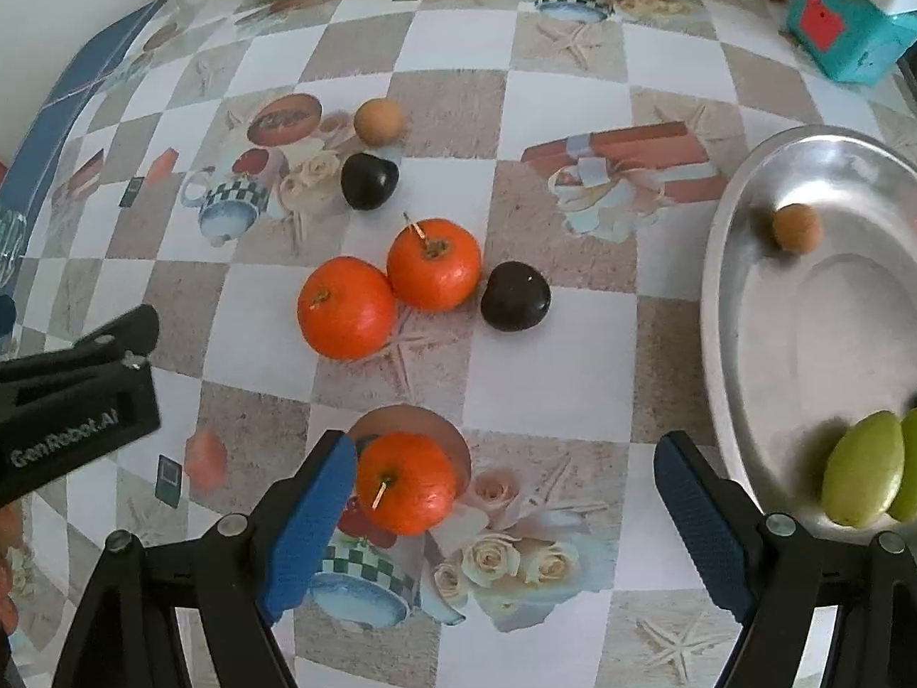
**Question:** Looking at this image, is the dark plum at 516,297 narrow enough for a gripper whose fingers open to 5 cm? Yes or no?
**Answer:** yes

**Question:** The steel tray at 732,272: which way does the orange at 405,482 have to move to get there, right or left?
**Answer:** right

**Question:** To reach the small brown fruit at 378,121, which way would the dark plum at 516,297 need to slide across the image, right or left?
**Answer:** left

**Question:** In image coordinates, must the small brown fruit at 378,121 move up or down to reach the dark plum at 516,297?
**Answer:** down

